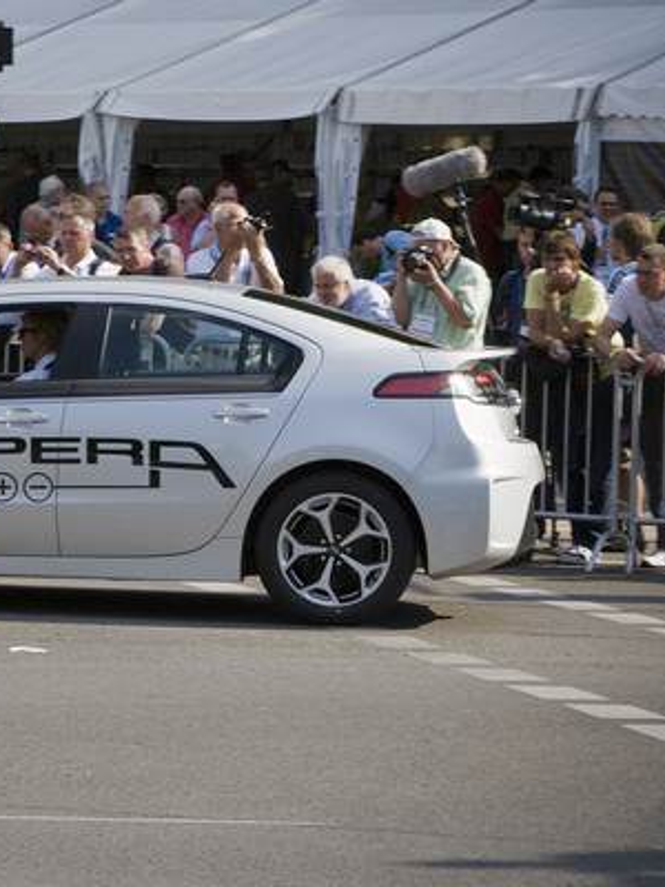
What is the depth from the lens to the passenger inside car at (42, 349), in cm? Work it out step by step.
Opposite edges: (44, 309), (41, 380)
True size parallel to the image plane ≈ 31.3 cm
Apparent size = √((44 − 41)² + (380 − 309)²) = 71 px
Focal length ≈ 2960 px
Depth = focal length × true size / apparent size = 2960 × 31.3 / 71 = 1304.9 cm
